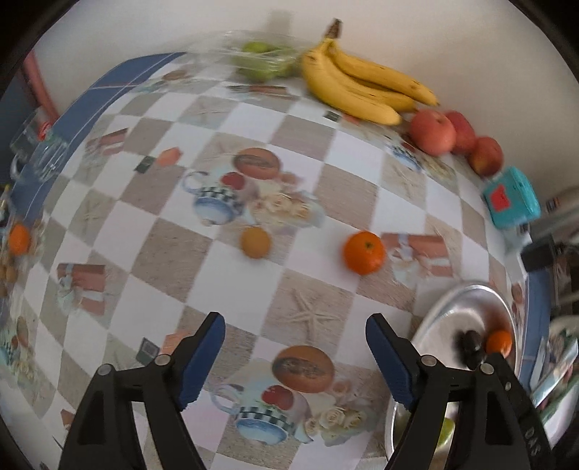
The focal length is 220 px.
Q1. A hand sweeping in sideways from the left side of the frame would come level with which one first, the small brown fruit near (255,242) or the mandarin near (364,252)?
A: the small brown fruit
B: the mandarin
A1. A: the small brown fruit

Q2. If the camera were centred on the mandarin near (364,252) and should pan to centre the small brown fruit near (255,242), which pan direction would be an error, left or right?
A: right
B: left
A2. A: right

